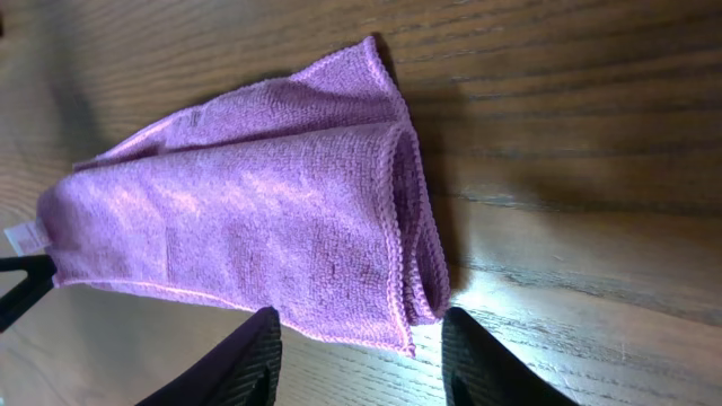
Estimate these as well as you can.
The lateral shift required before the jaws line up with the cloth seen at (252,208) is 47 mm to the left.
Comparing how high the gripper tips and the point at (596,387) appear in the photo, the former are higher.
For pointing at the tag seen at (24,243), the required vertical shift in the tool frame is down.
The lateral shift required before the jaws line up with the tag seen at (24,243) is 274 mm to the left.
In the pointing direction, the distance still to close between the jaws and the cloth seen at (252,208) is 73 mm.
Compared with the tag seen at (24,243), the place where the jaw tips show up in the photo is lower.
